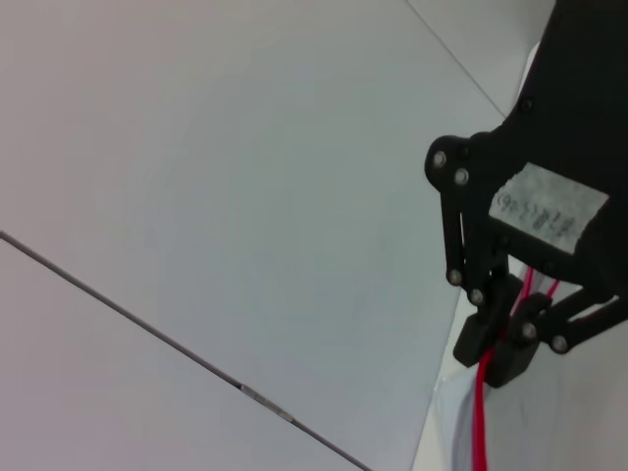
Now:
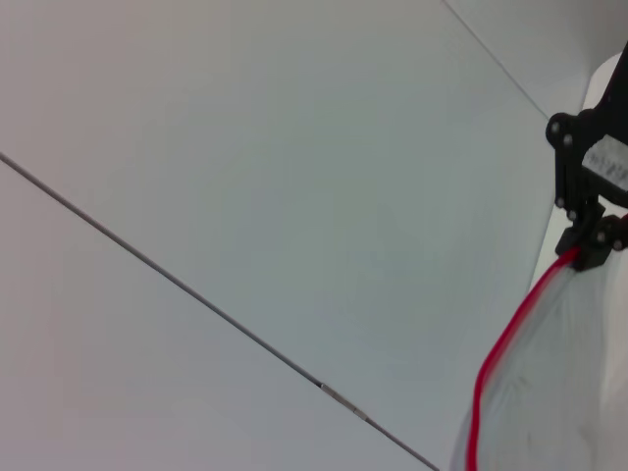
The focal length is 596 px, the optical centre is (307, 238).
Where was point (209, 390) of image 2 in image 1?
[109, 398]
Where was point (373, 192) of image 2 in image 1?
[301, 175]
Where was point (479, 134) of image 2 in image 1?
[415, 115]
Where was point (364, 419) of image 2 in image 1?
[289, 421]
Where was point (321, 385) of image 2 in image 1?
[241, 386]
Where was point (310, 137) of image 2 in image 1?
[230, 113]
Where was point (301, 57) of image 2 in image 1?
[220, 23]
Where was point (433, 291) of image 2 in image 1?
[365, 281]
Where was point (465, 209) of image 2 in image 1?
[400, 193]
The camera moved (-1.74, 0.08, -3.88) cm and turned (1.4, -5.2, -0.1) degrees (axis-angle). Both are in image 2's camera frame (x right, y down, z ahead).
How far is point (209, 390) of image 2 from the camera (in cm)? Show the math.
Same point in image 1: (109, 398)
Lens distortion: small
Without the rotation = (109, 398) rotated by (-1.4, 5.2, 0.1) degrees = (166, 409)
Shift in x = 166 − 209 = -43 px
Pixels from centre = 166 − 307 = -141 px
Depth = (focal length × move right − pixels from centre × move ahead) / shift = (596 × (-1.74) − (-141) × (-3.88)) / (-43) = (-1037.04 − 547.08) / (-43) = -1584.12 / (-43) = 36.8 cm
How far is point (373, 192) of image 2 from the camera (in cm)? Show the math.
Same point in image 1: (301, 175)
Lens distortion: small
Without the rotation = (301, 175) rotated by (-1.4, 5.2, 0.1) degrees = (355, 190)
Shift in x = 355 − 373 = -18 px
Pixels from centre = 355 − 307 = 48 px
Depth = (focal length × move right − pixels from centre × move ahead) / shift = (596 × (-1.74) − 48 × (-3.88)) / (-18) = (-1037.04 − (-186.24)) / (-18) = -850.8 / (-18) = 47.3 cm
